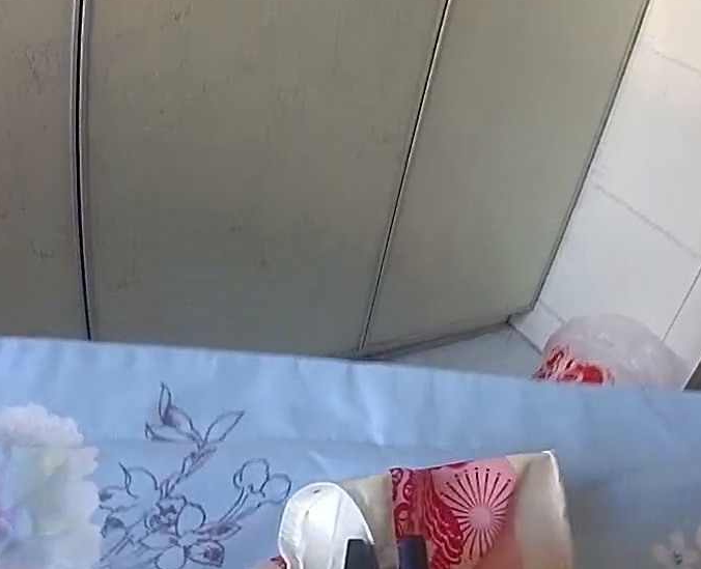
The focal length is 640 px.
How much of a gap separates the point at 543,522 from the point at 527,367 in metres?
0.965

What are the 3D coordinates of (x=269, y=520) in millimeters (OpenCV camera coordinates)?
(-28, 77, 200)

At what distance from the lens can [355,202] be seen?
2.581 ft

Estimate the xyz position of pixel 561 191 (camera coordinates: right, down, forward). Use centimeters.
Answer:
(33.7, -15.9, 99.5)

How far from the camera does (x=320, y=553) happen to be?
13.4 centimetres

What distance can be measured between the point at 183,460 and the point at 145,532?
3.0 centimetres

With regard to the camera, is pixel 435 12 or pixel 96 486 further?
pixel 435 12

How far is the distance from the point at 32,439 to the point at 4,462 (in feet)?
0.045

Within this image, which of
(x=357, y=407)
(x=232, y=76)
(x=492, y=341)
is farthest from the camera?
(x=492, y=341)

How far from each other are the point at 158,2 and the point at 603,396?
0.492m

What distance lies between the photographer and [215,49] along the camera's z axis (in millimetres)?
582

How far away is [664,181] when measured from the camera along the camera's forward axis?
888 mm

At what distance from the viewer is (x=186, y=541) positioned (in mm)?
186

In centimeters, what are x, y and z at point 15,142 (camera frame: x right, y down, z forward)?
(-30.4, -14.1, 52.1)

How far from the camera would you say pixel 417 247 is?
89.2cm

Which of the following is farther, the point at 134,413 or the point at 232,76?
the point at 232,76

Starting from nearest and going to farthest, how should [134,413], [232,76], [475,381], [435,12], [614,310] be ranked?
[134,413] < [475,381] < [232,76] < [435,12] < [614,310]

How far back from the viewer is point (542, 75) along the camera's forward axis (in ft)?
2.699

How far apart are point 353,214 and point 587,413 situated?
56.1cm

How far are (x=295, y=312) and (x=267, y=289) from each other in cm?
6.5

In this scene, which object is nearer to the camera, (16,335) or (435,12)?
(16,335)

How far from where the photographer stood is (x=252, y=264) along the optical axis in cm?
75.6

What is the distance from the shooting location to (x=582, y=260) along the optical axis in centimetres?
103.9
